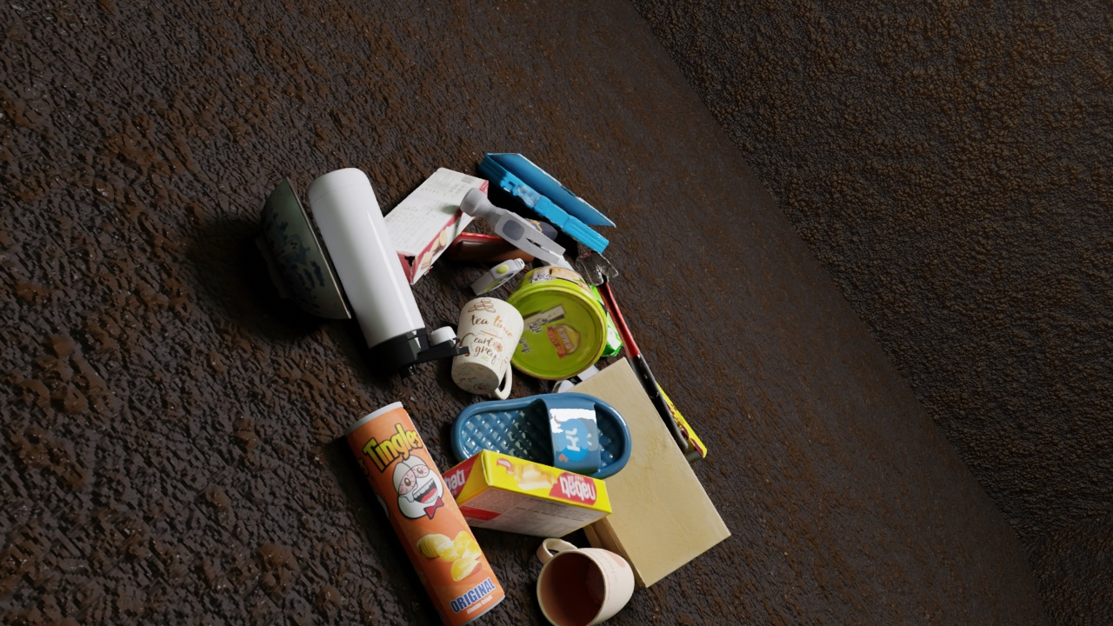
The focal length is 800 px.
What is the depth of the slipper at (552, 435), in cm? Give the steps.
Edge pixels: (455, 419), (631, 441)
True size across the line of sight: about 20.1 cm
Size in the image = sqrt((631 - 455)^2 + (441 - 419)^2) = 177 px
Distance from the camera = focal length * true size / size in the image = 800 * 20.1 / 177 = 90.8 cm
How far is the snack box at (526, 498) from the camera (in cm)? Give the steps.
Edge pixels: (444, 480), (610, 507)
True size across the line of sight: about 18.2 cm
Size in the image = sqrt((610 - 444)^2 + (507 - 480)^2) = 168 px
Distance from the camera = focal length * true size / size in the image = 800 * 18.2 / 168 = 86.7 cm
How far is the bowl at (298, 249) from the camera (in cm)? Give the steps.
Edge pixels: (282, 179), (348, 319)
True size across the line of sight: about 15.4 cm
Size in the image = sqrt((348 - 282)^2 + (319 - 179)^2) = 155 px
Distance from the camera = focal length * true size / size in the image = 800 * 15.4 / 155 = 79.5 cm
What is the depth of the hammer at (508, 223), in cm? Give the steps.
Edge pixels: (464, 196), (569, 265)
True size across the line of sight: about 18.1 cm
Size in the image = sqrt((569 - 464)^2 + (265 - 196)^2) = 126 px
Distance from the camera = focal length * true size / size in the image = 800 * 18.1 / 126 = 114.9 cm
